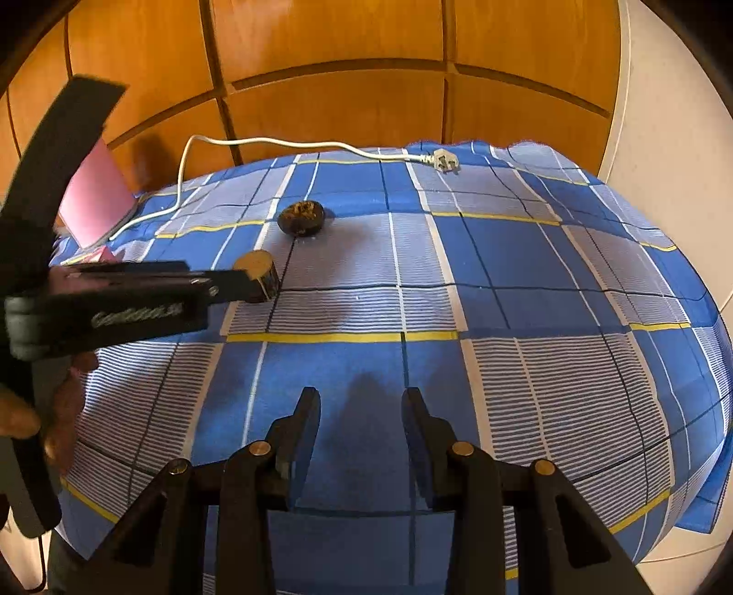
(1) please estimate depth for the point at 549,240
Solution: approximately 24.4 centimeters
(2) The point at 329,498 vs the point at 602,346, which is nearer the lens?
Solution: the point at 329,498
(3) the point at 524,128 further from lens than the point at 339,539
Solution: yes
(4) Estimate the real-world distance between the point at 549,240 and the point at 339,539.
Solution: approximately 31.8 centimeters
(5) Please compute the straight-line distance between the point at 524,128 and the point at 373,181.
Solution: approximately 34.1 centimeters
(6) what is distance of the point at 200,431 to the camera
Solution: approximately 14.2 centimeters
